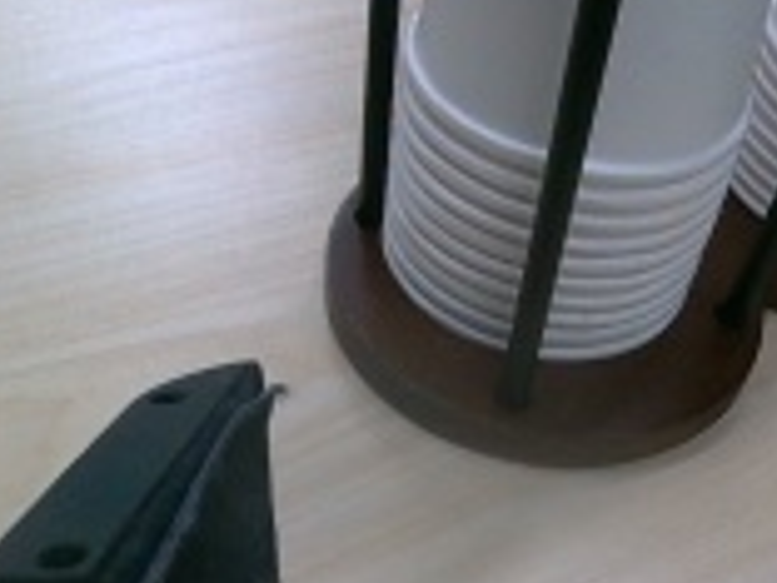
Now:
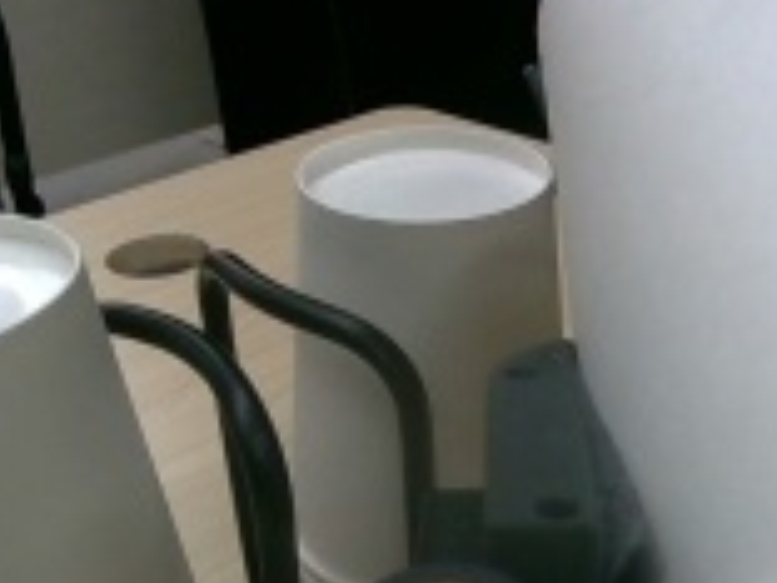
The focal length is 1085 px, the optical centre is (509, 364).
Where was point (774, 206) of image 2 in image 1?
out of view
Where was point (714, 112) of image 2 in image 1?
out of view
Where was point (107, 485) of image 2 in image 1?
out of view
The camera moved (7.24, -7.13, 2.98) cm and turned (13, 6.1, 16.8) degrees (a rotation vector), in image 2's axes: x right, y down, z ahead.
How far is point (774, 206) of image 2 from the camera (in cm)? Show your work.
Match in image 1: out of view, so can't triangulate
Depth by eye ≈ 8.3 cm
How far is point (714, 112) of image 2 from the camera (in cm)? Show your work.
Match in image 1: out of view, so can't triangulate
Depth by eye ≈ 9.2 cm
